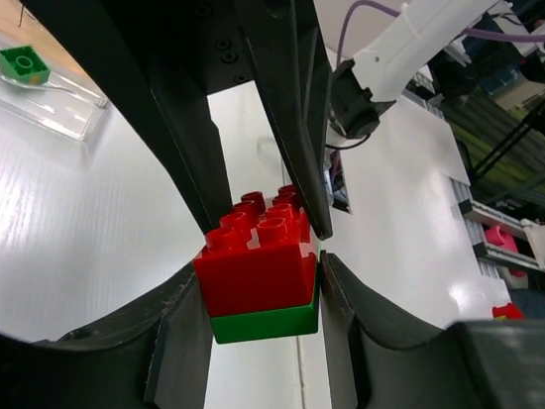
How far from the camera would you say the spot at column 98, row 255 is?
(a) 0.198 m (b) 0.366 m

(b)

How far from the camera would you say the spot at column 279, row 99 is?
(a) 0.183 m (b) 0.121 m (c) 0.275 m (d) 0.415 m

(b)

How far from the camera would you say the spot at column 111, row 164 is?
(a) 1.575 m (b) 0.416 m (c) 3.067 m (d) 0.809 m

(b)

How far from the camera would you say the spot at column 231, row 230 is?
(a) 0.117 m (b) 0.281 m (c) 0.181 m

(a)

